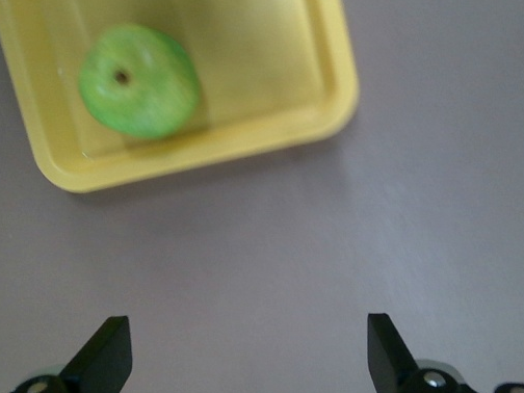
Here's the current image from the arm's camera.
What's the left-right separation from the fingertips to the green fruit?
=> 77 mm to the left
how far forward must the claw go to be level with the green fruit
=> 111 mm
